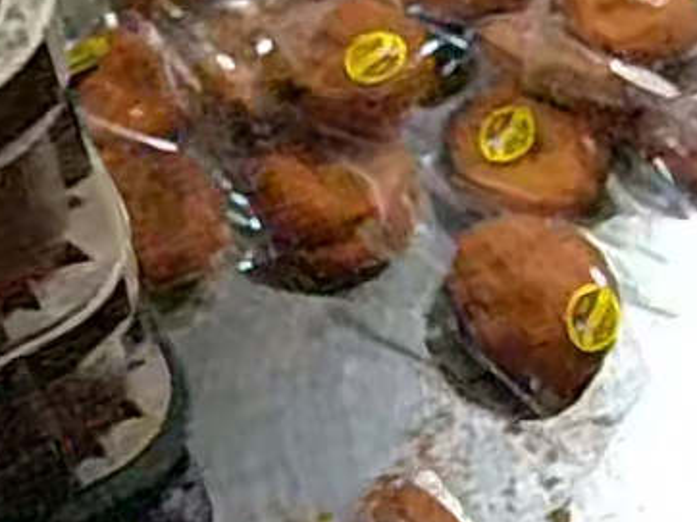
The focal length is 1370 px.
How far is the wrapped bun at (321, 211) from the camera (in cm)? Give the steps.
Edge pixels: (246, 201), (417, 201)
Actual size ≈ 10.1 cm
Size in pixels = 417 - 246 = 171 px
Depth = focal length * actual size / size in pixels = 1370 * 10.1 / 171 = 80.9 cm
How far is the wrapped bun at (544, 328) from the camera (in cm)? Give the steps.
Edge pixels: (534, 215), (534, 416)
Actual size ≈ 11.3 cm
Size in pixels = 416 - 215 = 201 px
Depth = focal length * actual size / size in pixels = 1370 * 11.3 / 201 = 77.0 cm
